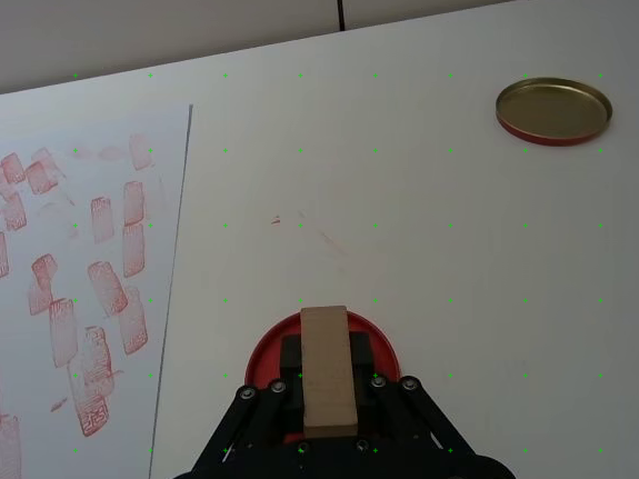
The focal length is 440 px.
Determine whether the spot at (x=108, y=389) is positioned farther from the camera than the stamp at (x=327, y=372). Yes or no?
Yes.
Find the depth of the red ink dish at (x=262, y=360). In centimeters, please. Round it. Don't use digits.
Nineteen centimetres.
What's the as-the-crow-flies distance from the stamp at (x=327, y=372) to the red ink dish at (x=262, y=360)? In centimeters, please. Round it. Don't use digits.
Five centimetres.
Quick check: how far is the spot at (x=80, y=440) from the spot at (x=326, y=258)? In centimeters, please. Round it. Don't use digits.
Thirteen centimetres.
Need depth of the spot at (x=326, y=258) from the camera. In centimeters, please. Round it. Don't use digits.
Twenty-two centimetres.
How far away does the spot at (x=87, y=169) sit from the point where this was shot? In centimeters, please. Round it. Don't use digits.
Twenty-eight centimetres.
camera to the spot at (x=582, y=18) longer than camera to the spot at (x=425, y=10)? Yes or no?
No.
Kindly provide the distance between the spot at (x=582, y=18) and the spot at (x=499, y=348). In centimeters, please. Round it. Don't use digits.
Twenty-six centimetres.
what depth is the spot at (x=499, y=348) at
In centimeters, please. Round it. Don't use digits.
Eighteen centimetres.
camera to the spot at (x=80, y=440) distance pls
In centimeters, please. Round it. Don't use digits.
Eighteen centimetres.
